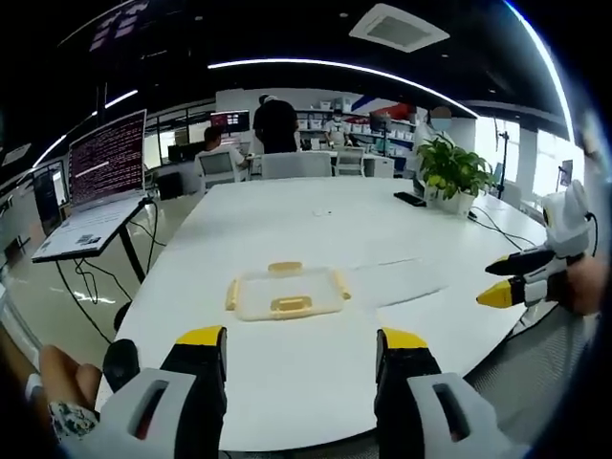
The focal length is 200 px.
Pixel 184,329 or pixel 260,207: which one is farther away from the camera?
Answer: pixel 260,207
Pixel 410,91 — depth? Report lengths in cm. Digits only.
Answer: 402.9
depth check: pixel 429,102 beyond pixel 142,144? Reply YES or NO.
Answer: YES
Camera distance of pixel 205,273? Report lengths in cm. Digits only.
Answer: 37.7
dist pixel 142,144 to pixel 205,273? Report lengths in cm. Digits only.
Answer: 37.8
